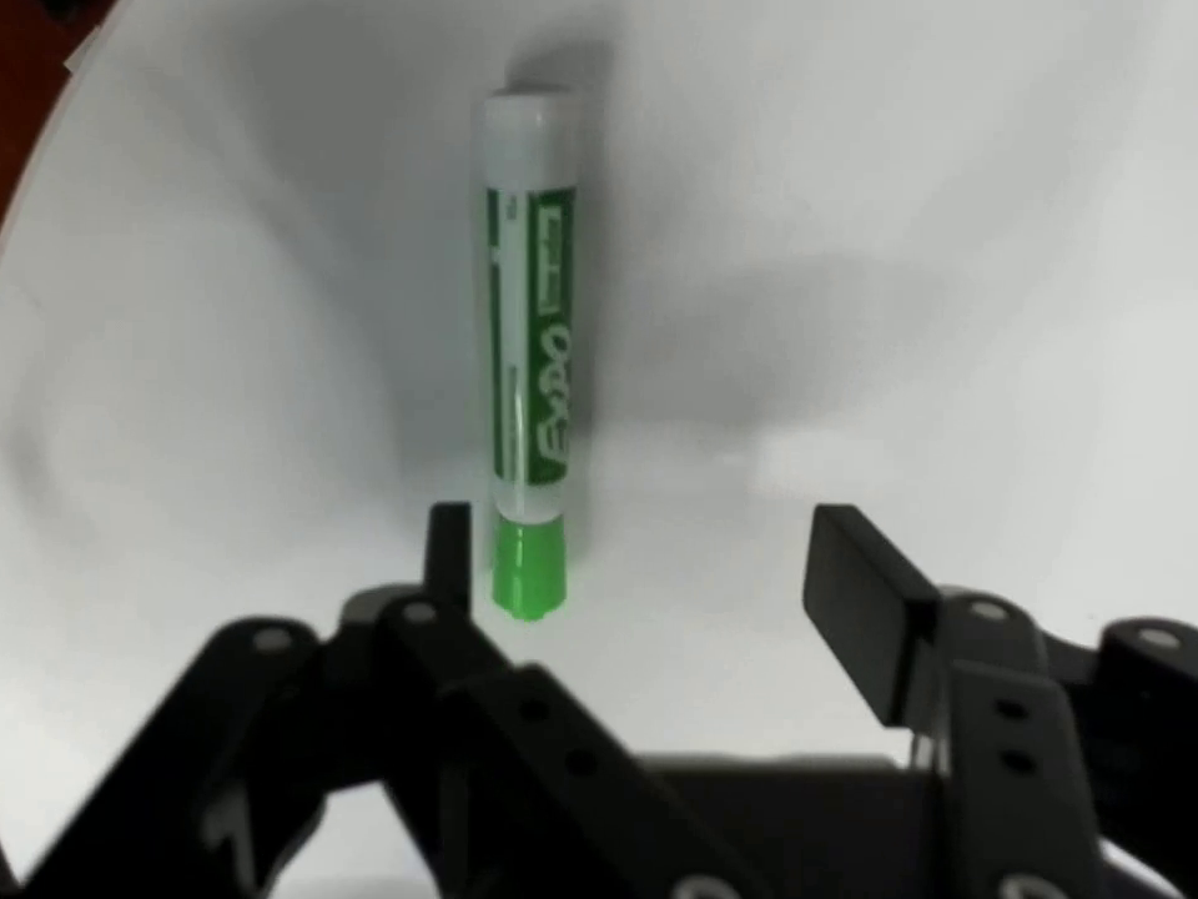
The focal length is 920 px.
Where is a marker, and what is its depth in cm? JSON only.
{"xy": [528, 120], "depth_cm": 18.0}
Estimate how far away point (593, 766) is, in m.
0.087
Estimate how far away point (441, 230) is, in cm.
20.2
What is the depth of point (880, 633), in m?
0.136
